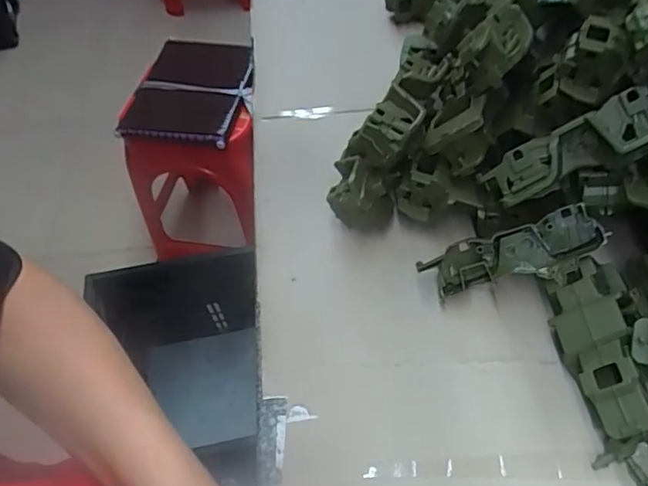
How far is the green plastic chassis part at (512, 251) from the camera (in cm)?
58.0
